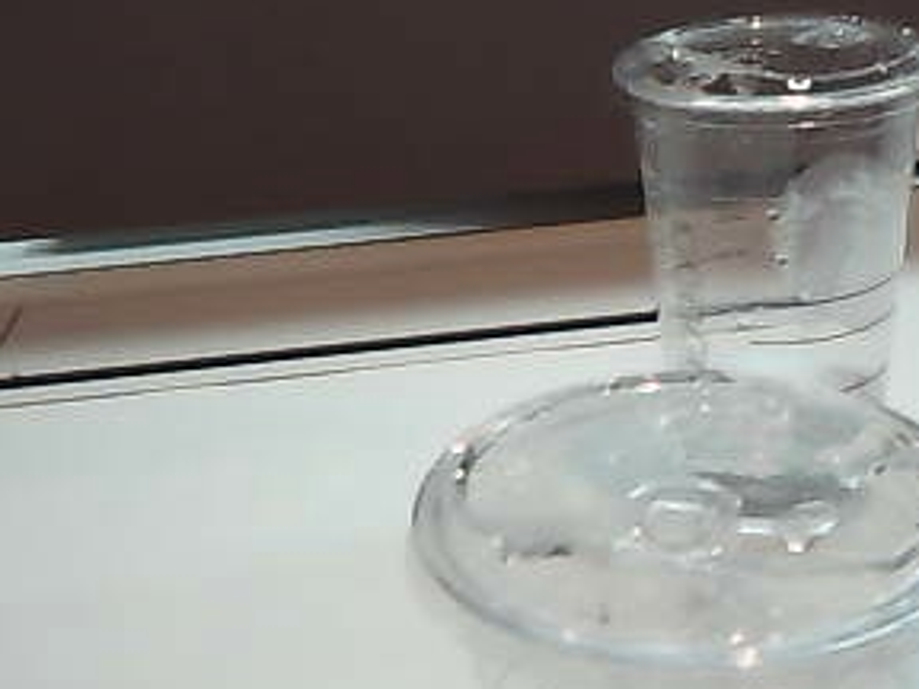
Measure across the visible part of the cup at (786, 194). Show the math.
Actual size ≈ 7.7 cm
Edge pixels: (643, 173), (908, 212)
Size in the image = √((908 − 643)² + (212 − 173)²) = 268 px
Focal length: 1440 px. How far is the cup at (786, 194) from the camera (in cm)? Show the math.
Distance from the camera = focal length × actual size ÷ size in the image = 1440 × 7.7 ÷ 268 = 41.4 cm
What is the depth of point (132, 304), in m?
0.68
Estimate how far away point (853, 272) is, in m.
0.42
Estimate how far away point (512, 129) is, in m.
0.70
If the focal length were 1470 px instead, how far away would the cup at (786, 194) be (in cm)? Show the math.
Distance from the camera = focal length × actual size ÷ size in the image = 1470 × 7.7 ÷ 268 = 42.2 cm
